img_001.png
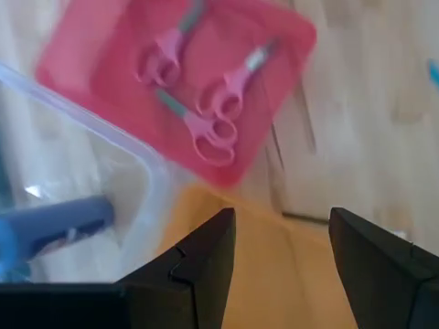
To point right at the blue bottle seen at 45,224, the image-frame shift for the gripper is down.
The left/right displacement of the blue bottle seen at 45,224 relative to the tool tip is 20.9 centimeters to the left.
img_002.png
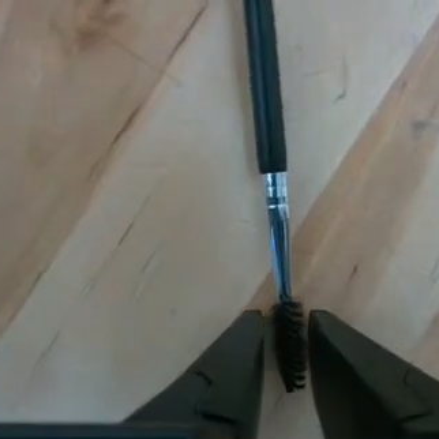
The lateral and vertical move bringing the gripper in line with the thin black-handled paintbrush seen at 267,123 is 0.5 centimeters to the left and 4.8 centimeters up.
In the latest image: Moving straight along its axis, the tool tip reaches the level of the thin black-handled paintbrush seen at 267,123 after 0.7 centimeters.
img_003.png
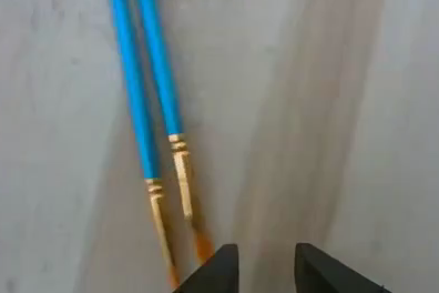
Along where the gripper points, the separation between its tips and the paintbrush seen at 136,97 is 1.5 centimeters.
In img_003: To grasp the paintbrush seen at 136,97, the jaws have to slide left.
